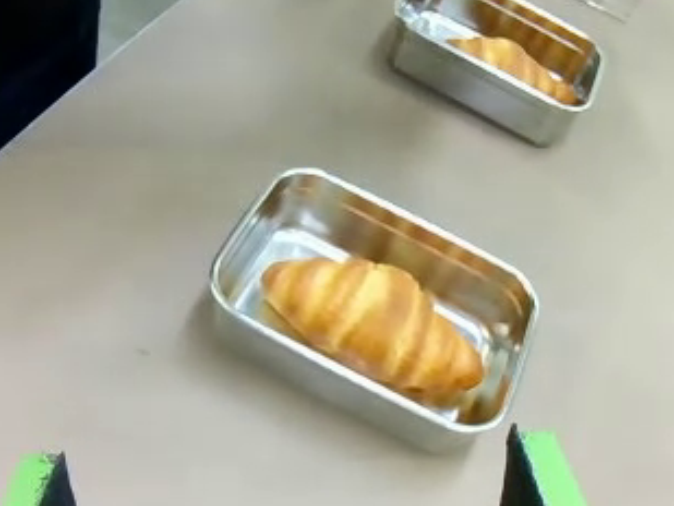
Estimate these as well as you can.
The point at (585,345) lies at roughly 0.546 metres from the camera.
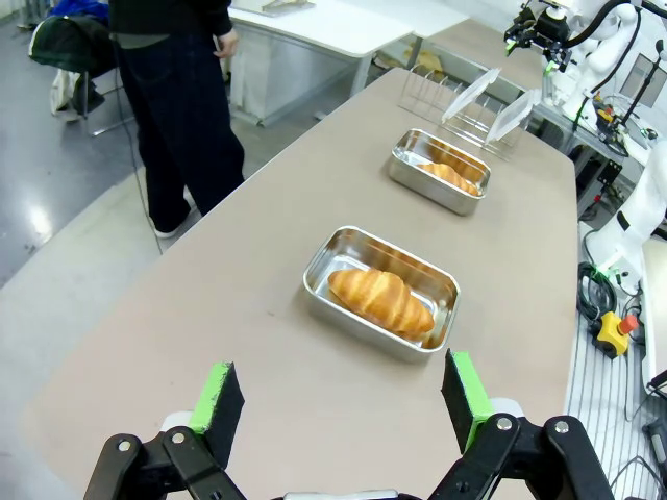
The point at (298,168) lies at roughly 0.637 metres from the camera.
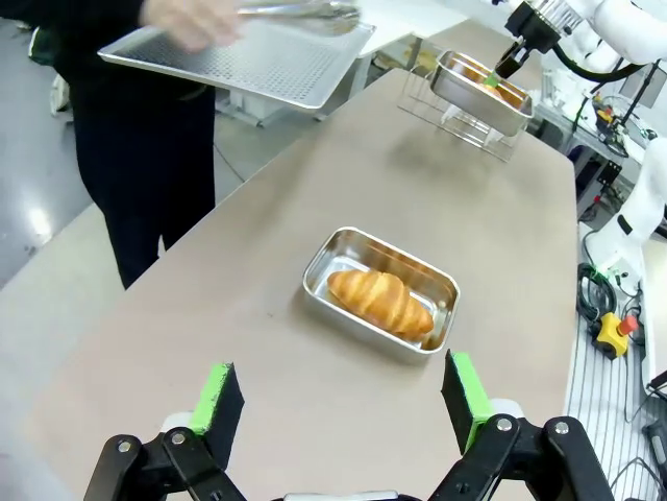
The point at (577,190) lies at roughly 2.028 metres from the camera.
